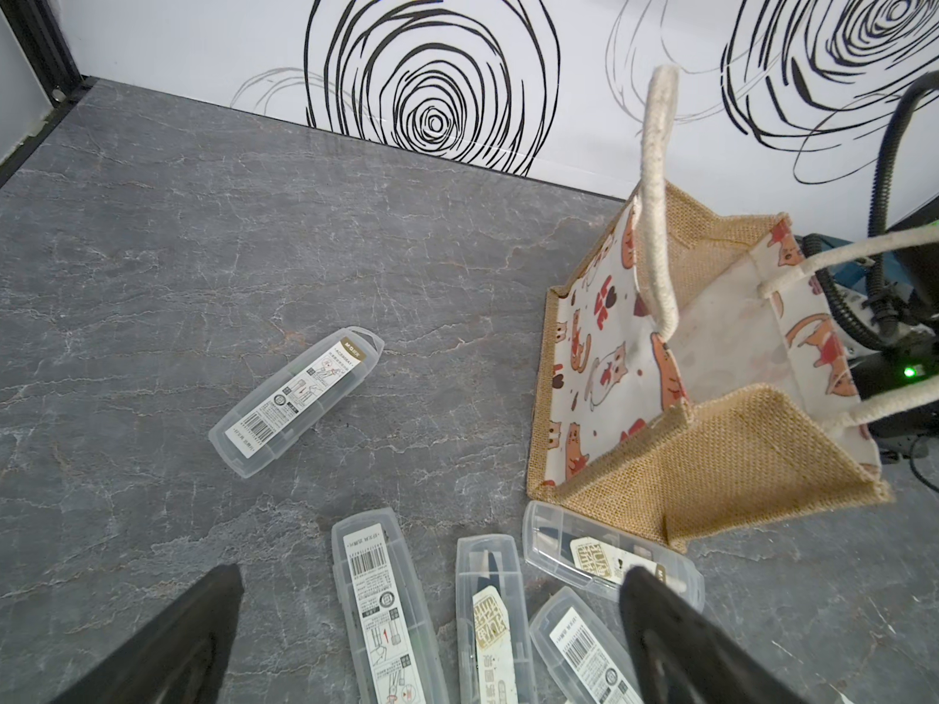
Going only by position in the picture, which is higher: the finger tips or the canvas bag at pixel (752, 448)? The canvas bag at pixel (752, 448)
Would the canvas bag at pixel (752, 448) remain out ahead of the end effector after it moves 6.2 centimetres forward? Yes
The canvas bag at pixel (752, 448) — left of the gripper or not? No
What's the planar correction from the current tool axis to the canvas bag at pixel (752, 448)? 19.0 centimetres to the right / 6.3 centimetres down
